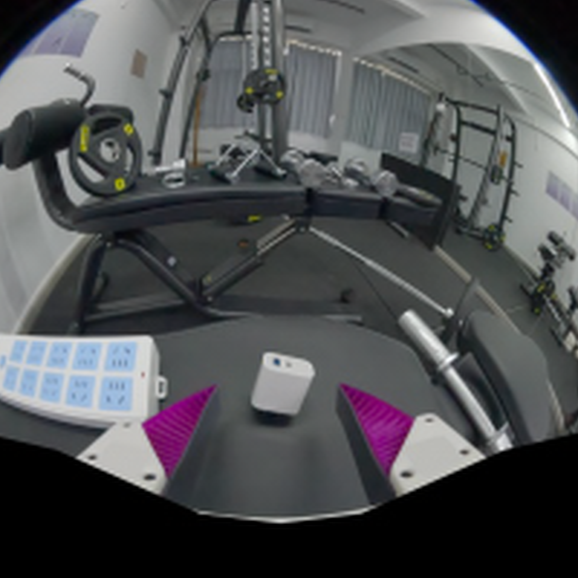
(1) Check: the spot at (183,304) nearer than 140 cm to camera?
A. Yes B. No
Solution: A
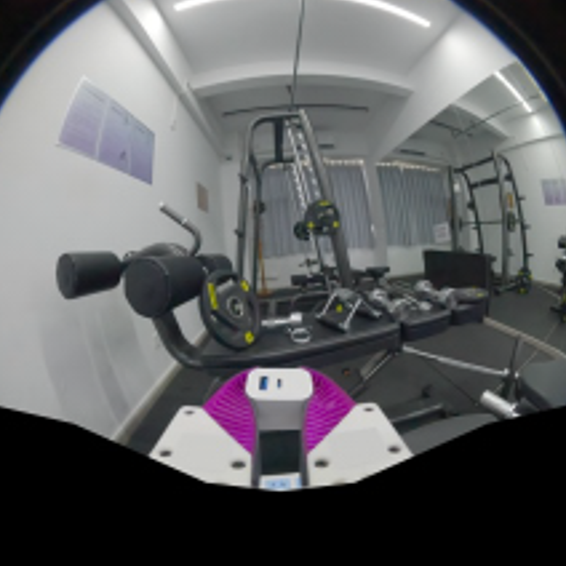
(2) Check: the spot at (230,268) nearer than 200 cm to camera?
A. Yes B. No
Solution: A
